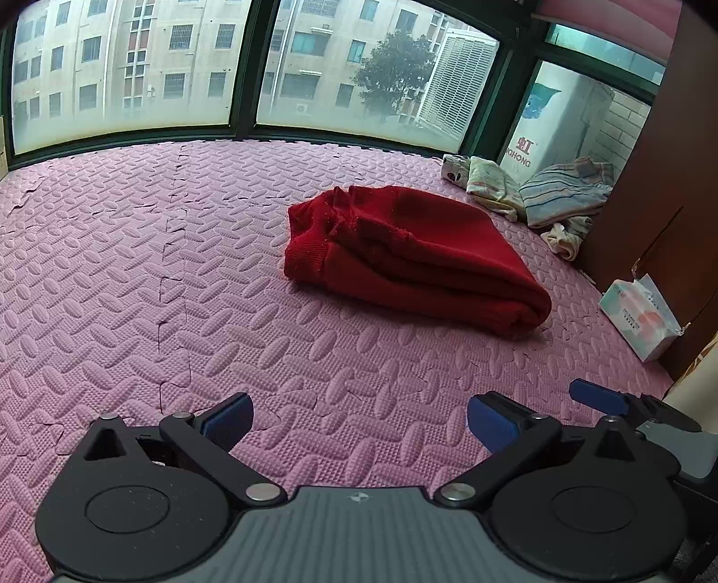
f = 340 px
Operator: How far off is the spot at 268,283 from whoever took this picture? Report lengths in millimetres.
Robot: about 281 millimetres
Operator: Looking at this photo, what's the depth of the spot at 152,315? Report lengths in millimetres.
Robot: about 223 millimetres
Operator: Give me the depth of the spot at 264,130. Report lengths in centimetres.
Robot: about 61.7 centimetres
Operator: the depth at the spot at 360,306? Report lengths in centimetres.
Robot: about 28.8 centimetres
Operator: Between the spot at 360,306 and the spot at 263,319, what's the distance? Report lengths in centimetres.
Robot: about 8.5 centimetres
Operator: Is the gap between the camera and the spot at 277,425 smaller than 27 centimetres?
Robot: yes
